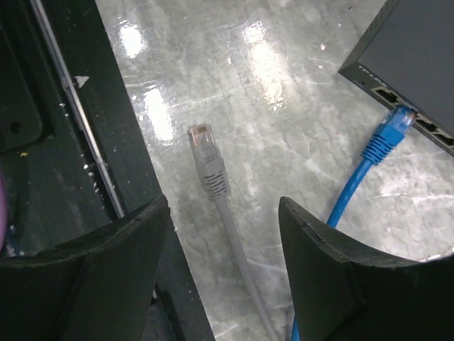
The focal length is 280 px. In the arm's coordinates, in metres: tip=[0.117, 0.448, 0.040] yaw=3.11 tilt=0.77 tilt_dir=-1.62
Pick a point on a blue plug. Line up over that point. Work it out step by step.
Blue plug: pixel (390, 131)
Spot straight below the gripper: (223, 194)
Error right in the image ~ 0.094 m
Error up in the image ~ 0.038 m
Image right, in the arm's axes = (cos(yaw), sin(yaw)) = (cos(3.11), sin(3.11)) = (-1.000, 0.032)
Image up, in the arm's axes = (-sin(yaw), cos(yaw)) = (-0.032, -1.000)
Move = error right * image right + error up * image up = 0.094 * (-1.000, 0.032) + 0.038 * (-0.032, -1.000) = (-0.095, -0.035) m
Goal = tip + move = (0.117, 0.448) + (-0.095, -0.035) = (0.022, 0.413) m
Length of the move = sqrt((-0.095)**2 + (-0.035)**2) = 0.101 m
Lined up before the move (within 0.02 m)? 0.101 >= 0.02, so no
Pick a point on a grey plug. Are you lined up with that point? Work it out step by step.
Grey plug: pixel (206, 153)
Spot straight below the gripper: (223, 194)
Error right in the image ~ -0.010 m
Error up in the image ~ 0.026 m
Image right, in the arm's axes = (cos(yaw), sin(yaw)) = (cos(3.11), sin(3.11)) = (-1.000, 0.032)
Image up, in the arm's axes = (-sin(yaw), cos(yaw)) = (-0.032, -1.000)
Move = error right * image right + error up * image up = -0.010 * (-1.000, 0.032) + 0.026 * (-0.032, -1.000) = (0.009, -0.026) m
Goal = tip + move = (0.117, 0.448) + (0.009, -0.026) = (0.126, 0.422) m
Length of the move = sqrt(0.009**2 + (-0.026)**2) = 0.028 m
Lined up (within 0.02 m)? 0.028 >= 0.02, so no
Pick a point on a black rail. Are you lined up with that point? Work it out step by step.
Black rail: pixel (85, 128)
Spot straight below the gripper: (223, 194)
Error right in the image ~ -0.083 m
Error up in the image ~ 0.041 m
Image right, in the arm's axes = (cos(yaw), sin(yaw)) = (cos(3.11), sin(3.11)) = (-1.000, 0.032)
Image up, in the arm's axes = (-sin(yaw), cos(yaw)) = (-0.032, -1.000)
Move = error right * image right + error up * image up = -0.083 * (-1.000, 0.032) + 0.041 * (-0.032, -1.000) = (0.082, -0.044) m
Goal = tip + move = (0.117, 0.448) + (0.082, -0.044) = (0.199, 0.404) m
Length of the move = sqrt(0.082**2 + (-0.044)**2) = 0.093 m
Lined up (within 0.02 m)? 0.093 >= 0.02, so no
